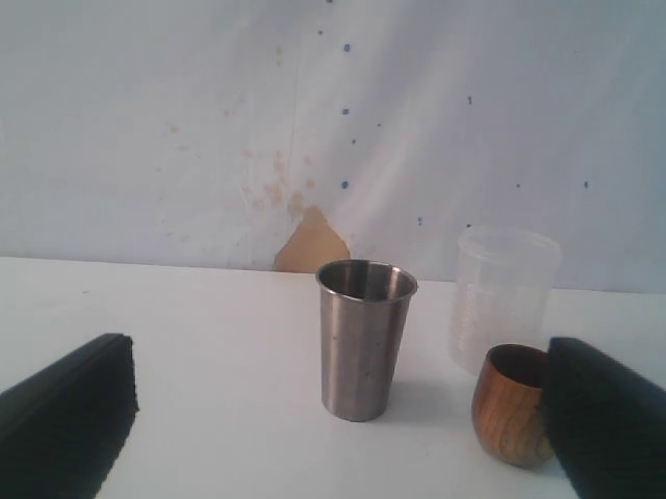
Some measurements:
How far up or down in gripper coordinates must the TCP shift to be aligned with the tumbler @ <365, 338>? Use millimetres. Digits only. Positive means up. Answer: -156
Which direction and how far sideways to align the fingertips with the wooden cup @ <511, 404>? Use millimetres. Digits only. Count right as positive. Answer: 134
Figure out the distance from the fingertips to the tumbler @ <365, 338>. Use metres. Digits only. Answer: 0.299
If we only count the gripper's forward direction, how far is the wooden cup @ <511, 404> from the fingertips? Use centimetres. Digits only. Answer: 21.6
